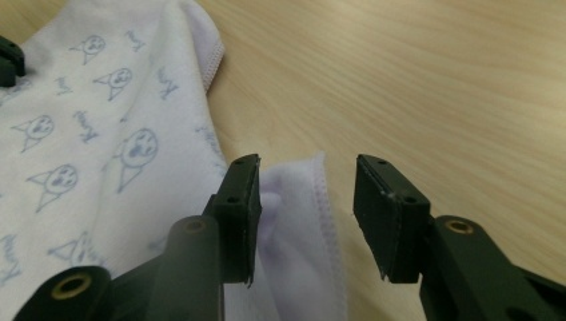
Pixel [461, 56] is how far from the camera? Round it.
0.17 m
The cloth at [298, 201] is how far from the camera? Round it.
0.12 m
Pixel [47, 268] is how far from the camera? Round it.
0.13 m
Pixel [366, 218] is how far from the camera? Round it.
0.09 m
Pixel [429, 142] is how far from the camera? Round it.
0.15 m
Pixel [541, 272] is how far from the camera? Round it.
0.11 m
